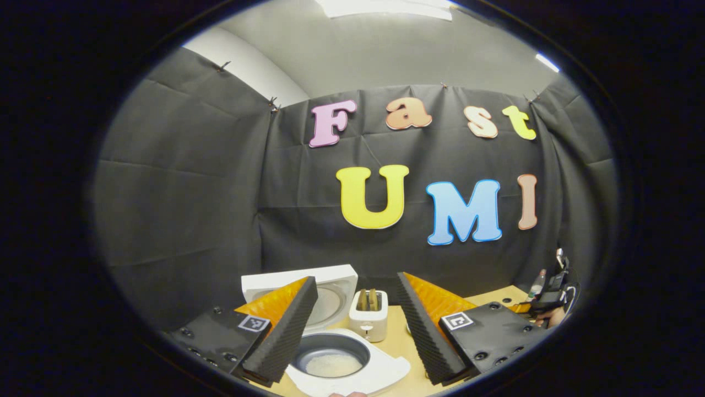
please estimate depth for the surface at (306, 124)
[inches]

40.8 in

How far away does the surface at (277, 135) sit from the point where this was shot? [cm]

108.4 cm

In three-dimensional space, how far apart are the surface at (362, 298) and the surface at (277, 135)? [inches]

47.6 in

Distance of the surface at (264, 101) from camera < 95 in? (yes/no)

Yes

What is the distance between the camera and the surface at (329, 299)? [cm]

39.5 cm

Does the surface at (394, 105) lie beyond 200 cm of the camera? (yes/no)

No

